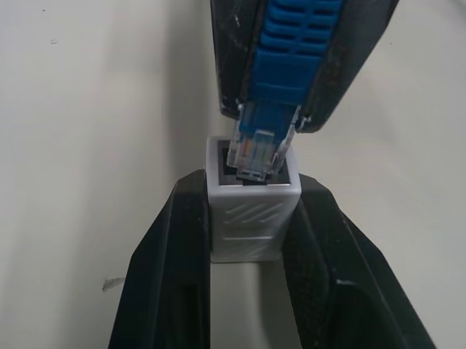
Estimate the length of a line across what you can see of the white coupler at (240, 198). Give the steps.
Actual span ≈ 2.0 cm
Endpoints: (208, 200), (300, 196)
Apparent span = sqrt((300 - 208)^2 + (200 - 196)^2) = 92 px
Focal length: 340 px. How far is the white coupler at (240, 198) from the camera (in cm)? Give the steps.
Depth = focal length * actual span / apparent span = 340 * 2.0 / 92 = 7.4 cm
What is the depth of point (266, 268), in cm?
9.2
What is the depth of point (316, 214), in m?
0.071
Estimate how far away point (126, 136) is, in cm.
11.7
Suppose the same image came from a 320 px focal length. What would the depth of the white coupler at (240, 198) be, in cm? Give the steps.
Depth = focal length * actual span / apparent span = 320 * 2.0 / 92 = 7.0 cm
